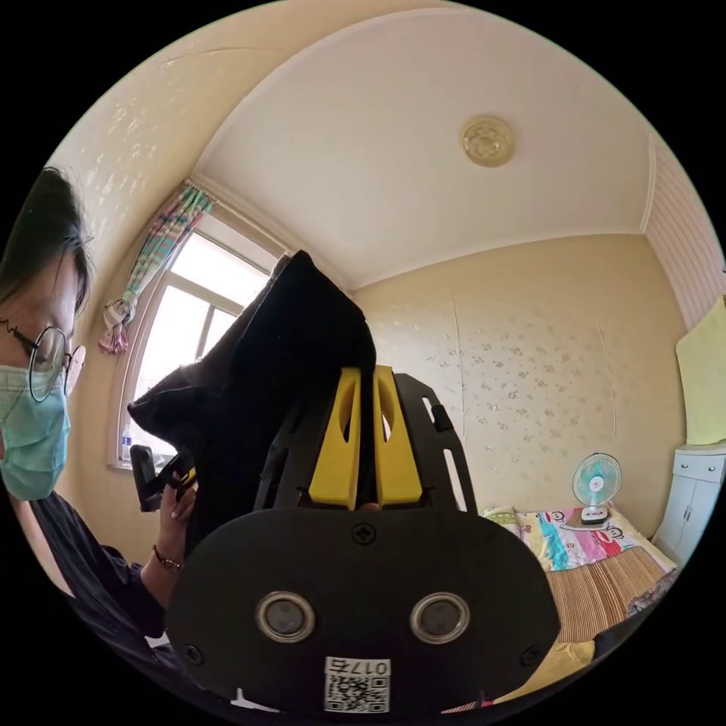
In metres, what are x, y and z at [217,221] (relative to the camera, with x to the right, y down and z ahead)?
(-1.281, -1.306, 1.314)

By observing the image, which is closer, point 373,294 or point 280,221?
point 280,221

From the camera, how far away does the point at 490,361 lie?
157.2 cm

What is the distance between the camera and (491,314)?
1630mm

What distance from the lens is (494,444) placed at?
1.403 metres

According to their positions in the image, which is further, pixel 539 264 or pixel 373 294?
pixel 373 294

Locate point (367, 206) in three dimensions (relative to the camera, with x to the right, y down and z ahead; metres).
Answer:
(0.046, -1.462, 1.558)

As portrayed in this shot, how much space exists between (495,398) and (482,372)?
238 millimetres

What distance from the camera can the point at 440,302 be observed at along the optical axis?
6.375ft

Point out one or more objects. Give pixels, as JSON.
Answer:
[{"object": "striped curtain", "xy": [151, 265]}, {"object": "round ceiling fitting", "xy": [488, 141]}, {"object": "window", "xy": [181, 318]}, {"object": "bed", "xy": [597, 560]}, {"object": "small fan", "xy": [596, 484]}]

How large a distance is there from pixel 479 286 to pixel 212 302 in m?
2.429

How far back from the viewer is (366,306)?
244.3 cm

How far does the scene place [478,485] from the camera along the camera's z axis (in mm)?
1365

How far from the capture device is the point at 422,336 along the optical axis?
1982 millimetres

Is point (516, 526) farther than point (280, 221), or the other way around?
point (280, 221)

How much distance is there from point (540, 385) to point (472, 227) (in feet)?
5.014

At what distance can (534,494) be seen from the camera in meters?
1.102

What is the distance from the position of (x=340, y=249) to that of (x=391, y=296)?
766 millimetres
